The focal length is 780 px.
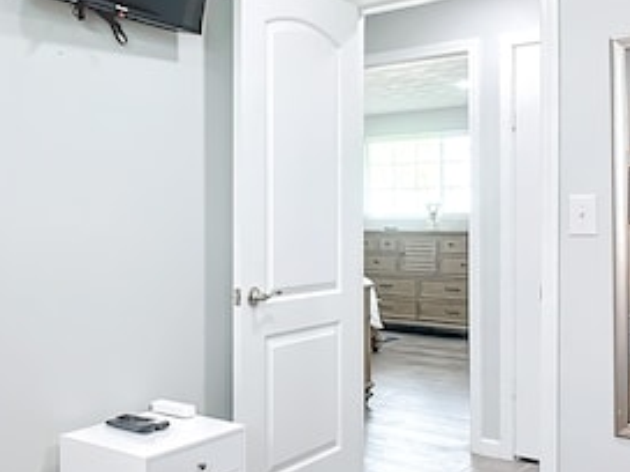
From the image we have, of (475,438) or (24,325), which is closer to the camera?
(24,325)

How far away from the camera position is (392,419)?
4.88m

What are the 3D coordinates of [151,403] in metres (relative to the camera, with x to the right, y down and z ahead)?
(-0.53, 0.54, 2.51)

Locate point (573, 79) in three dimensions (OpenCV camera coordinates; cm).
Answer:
(89, -55, 282)

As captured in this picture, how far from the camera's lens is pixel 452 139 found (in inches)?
335

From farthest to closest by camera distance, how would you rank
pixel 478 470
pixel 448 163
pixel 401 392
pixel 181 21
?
pixel 448 163 → pixel 401 392 → pixel 478 470 → pixel 181 21

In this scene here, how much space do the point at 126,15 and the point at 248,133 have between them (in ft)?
1.88

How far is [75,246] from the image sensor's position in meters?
2.24

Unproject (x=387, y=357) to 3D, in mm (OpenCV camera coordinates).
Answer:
(611, 1051, 6948)

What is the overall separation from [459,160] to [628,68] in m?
5.78

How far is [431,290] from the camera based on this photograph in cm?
824

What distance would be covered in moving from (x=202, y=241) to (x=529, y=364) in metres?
2.12

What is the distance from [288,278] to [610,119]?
4.04 feet

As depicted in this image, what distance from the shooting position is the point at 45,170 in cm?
214

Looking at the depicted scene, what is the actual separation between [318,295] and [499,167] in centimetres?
165

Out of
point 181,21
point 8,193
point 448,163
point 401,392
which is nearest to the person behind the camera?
point 8,193

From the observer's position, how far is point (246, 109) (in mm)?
2608

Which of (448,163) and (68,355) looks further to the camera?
(448,163)

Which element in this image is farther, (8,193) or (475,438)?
(475,438)

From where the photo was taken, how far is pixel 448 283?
8136mm

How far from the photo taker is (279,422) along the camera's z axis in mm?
2794

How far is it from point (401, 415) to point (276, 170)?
8.81 feet

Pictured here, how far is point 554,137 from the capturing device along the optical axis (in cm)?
286
